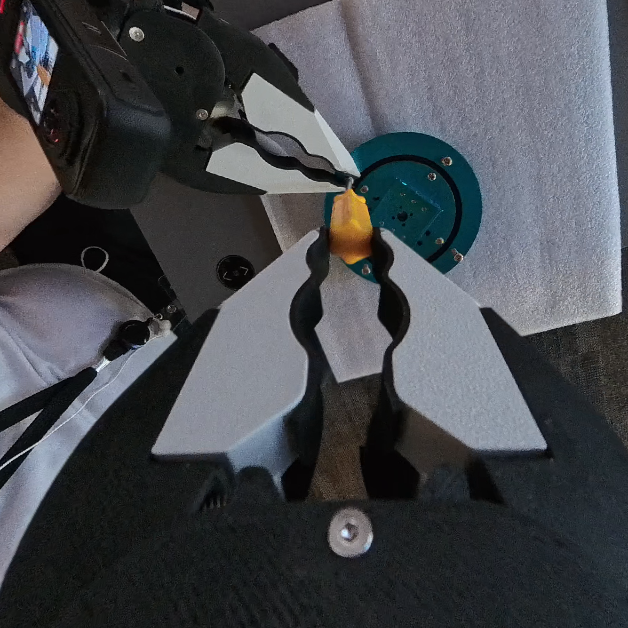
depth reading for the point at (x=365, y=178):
10.6 inches
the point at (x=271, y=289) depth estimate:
4.1 inches
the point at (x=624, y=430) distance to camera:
49.0 inches
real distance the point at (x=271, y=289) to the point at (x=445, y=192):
8.4 inches
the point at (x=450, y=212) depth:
10.7 inches
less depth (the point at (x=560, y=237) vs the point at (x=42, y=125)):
the point at (x=42, y=125)
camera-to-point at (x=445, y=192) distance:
10.5 inches
